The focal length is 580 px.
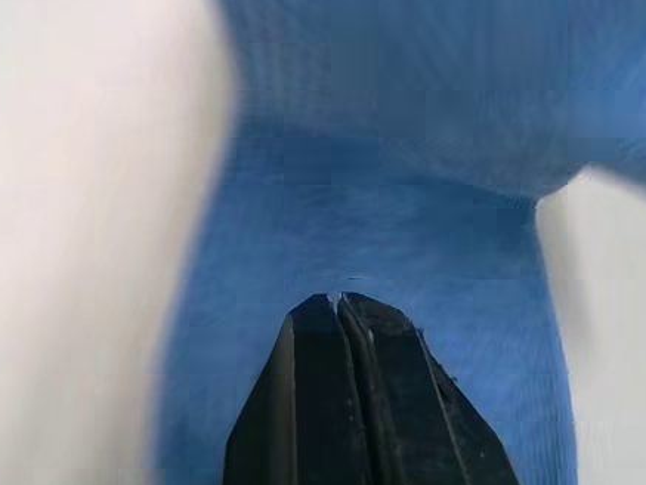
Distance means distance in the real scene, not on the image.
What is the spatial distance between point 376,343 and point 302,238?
0.057 meters

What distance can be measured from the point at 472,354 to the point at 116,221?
0.087 meters

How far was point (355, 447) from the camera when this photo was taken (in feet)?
0.200

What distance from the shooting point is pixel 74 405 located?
11.5 cm

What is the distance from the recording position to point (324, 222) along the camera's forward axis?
12.9 centimetres

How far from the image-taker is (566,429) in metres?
0.118

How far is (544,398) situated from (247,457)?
0.075m

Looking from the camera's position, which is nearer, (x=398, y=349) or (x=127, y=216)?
(x=398, y=349)

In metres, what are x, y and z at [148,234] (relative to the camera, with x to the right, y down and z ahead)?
(-0.042, -0.002, 0.138)

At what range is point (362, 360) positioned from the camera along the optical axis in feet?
0.237

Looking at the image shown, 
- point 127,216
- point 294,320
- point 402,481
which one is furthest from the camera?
point 127,216

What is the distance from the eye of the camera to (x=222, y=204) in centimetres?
13.4

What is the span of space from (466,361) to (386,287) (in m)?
0.022

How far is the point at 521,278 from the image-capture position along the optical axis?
0.426ft

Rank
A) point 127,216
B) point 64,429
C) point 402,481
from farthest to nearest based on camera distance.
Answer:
point 127,216, point 64,429, point 402,481

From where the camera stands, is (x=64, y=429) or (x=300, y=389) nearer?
(x=300, y=389)

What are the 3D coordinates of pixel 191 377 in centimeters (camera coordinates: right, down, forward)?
(-2.6, 2.7, 11.4)

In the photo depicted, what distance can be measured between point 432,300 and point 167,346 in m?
0.056

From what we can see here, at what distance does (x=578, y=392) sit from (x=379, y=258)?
0.050m

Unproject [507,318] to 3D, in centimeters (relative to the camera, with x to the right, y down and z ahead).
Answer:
(3.8, 1.6, 12.5)

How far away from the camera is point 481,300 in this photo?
0.412 feet

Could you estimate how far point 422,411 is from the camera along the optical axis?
0.065 meters

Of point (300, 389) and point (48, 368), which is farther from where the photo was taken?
point (48, 368)
